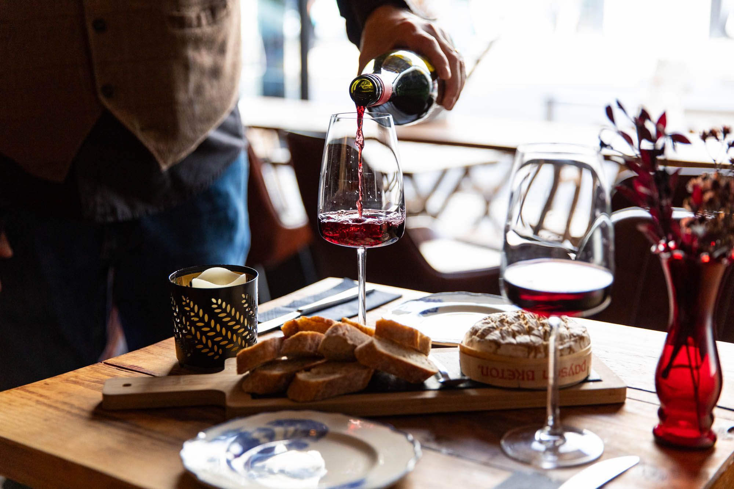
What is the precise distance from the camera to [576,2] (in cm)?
737

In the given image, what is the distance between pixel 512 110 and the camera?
757cm

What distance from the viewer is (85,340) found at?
1.32 metres

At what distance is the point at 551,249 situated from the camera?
0.69m

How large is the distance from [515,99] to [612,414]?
23.6 feet

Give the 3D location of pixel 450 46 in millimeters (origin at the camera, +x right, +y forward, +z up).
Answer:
(140, 1211, 331)

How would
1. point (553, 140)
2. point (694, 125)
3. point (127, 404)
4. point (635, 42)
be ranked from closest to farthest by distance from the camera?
point (127, 404) → point (553, 140) → point (694, 125) → point (635, 42)

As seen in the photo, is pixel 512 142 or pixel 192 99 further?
pixel 512 142

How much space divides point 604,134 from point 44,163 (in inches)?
97.5

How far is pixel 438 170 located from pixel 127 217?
7.68 feet

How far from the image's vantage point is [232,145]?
140 centimetres

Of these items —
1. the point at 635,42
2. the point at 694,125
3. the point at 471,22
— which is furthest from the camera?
the point at 635,42

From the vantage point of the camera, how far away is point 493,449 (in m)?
0.70

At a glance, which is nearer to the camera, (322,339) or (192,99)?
(322,339)

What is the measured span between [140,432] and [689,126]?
10.1 ft

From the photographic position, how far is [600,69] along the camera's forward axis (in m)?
7.59

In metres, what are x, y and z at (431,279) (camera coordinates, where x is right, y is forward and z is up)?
(0.20, 2.25, -0.11)

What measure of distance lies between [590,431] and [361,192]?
409mm

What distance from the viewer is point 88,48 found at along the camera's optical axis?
3.89 feet

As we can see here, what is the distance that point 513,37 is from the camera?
8125 mm

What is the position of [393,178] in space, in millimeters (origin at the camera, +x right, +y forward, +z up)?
(36, 952, 86)

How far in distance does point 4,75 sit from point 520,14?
7081mm
